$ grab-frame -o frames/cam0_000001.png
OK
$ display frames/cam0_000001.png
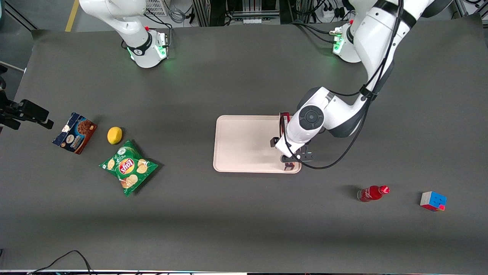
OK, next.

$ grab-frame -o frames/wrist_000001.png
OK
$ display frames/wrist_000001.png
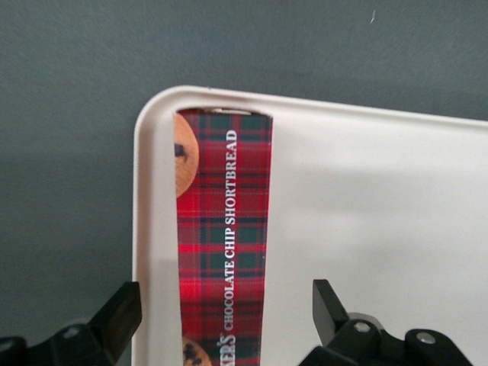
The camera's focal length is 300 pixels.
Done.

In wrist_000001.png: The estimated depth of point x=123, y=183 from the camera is 19.1 cm.
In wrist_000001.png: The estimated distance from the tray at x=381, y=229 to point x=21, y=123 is 24.7 cm.
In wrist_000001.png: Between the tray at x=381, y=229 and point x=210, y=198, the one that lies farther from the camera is the tray at x=381, y=229.
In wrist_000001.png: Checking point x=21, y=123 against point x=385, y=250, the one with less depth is point x=21, y=123.
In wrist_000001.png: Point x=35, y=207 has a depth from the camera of 19.0 cm.
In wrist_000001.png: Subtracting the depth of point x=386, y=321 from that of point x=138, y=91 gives -5.1 cm.
